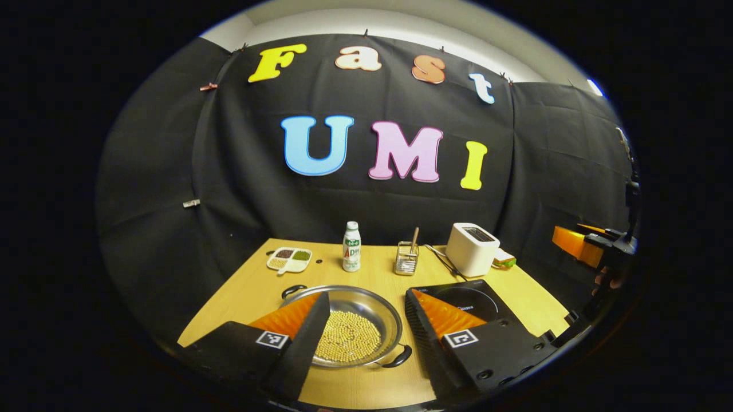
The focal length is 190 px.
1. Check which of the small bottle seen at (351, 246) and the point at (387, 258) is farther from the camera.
The point at (387, 258) is the more distant one.
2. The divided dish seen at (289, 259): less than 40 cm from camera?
no
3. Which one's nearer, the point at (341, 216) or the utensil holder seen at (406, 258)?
The utensil holder seen at (406, 258) is nearer.
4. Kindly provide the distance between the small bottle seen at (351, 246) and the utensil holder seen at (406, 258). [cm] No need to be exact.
Approximately 22 cm.
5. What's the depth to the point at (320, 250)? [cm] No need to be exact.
Depth: 77 cm.
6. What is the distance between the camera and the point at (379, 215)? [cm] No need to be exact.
Somewhere near 90 cm.
